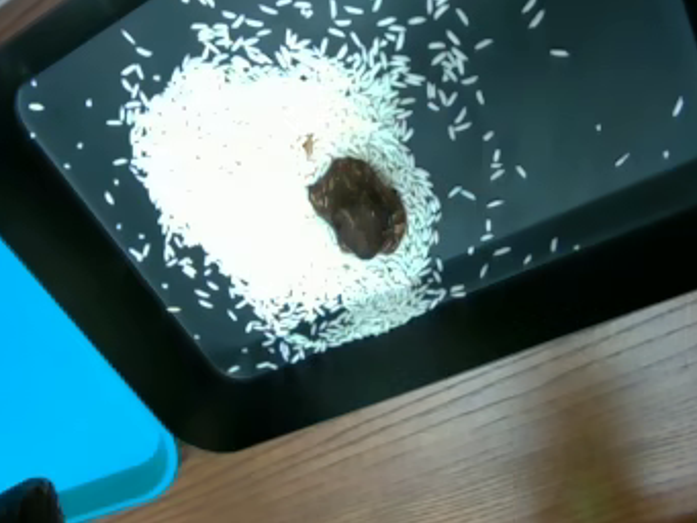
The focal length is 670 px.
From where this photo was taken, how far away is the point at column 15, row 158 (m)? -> I'd estimate 0.275 m.
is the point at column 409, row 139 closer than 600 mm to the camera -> yes
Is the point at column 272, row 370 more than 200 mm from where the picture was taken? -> yes
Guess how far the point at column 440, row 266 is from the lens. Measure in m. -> Approximately 0.284 m.
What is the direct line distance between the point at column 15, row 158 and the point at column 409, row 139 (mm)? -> I get 160 mm.
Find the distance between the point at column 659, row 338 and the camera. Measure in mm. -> It's about 287 mm away.
